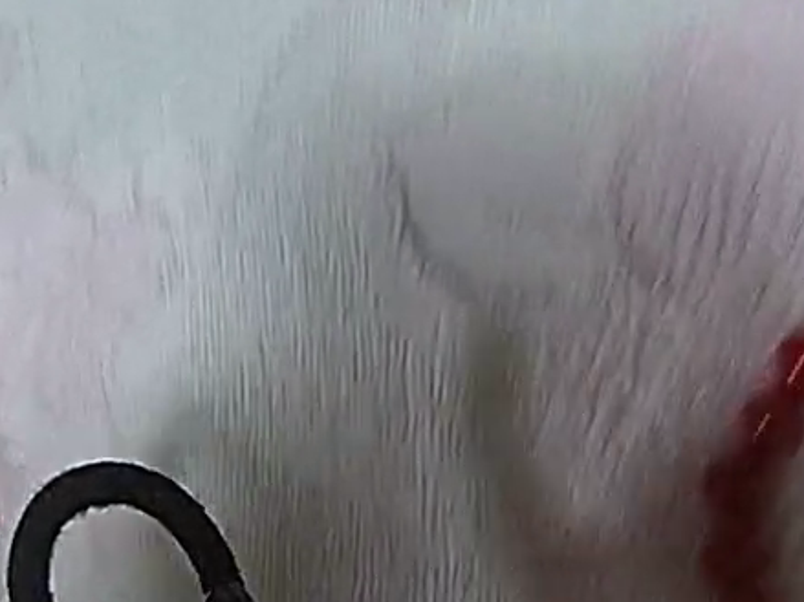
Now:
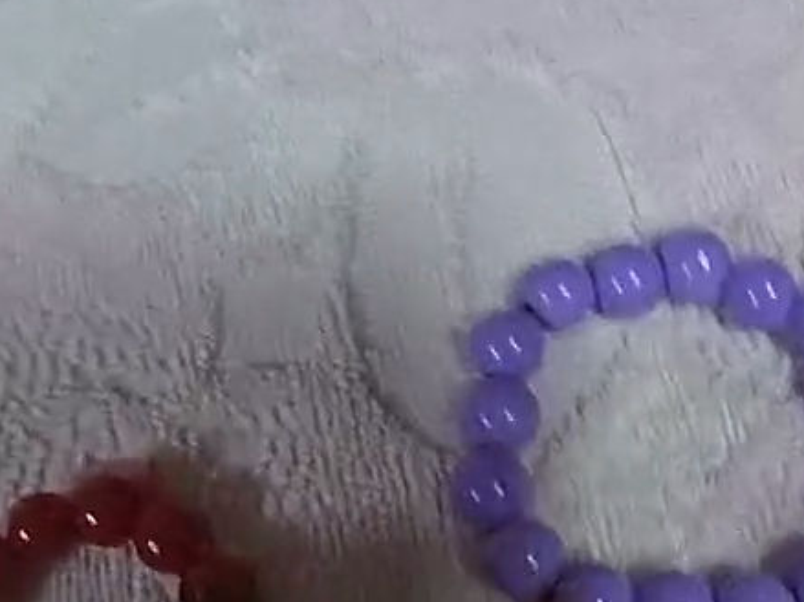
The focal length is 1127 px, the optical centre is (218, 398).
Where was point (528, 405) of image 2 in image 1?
out of view
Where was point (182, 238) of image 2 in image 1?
out of view
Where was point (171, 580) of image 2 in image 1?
out of view
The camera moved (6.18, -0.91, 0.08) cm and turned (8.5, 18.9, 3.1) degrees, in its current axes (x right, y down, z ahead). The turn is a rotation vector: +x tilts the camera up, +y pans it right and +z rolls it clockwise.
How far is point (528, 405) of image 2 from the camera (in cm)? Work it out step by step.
In image 1: out of view, so can't triangulate
Estimated depth ≈ 13.2 cm
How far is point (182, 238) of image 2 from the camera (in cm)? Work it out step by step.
In image 1: out of view, so can't triangulate
Estimated depth ≈ 16.3 cm
